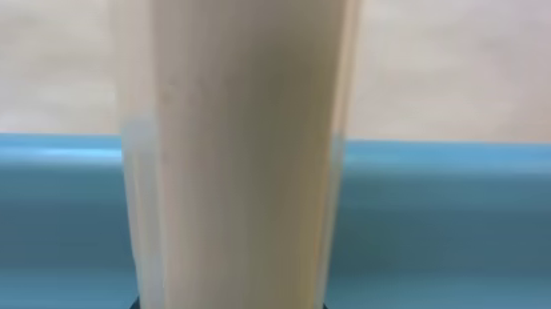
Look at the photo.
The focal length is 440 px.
The scene depth at the point at [362, 7] is 376 mm.
The point at [550, 305] lies at roughly 147 mm from the camera.
The depth of the point at [358, 69] is 401 mm.
The point at [8, 185] has a depth from the camera of 119 mm.
Looking at the point at [103, 44] and the point at [527, 131], the camera sits closer to the point at [103, 44].
From where the picture was taken, the point at [398, 287] is about 141 mm away.
